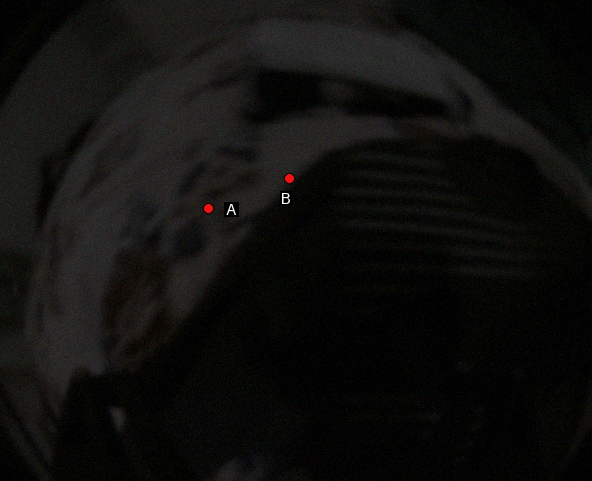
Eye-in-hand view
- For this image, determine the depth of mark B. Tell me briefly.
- Roughly 207 millimetres from the viewpoint.
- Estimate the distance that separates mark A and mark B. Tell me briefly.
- I get 84 millimetres.
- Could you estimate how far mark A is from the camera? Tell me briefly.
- About 207 millimetres from the camera.
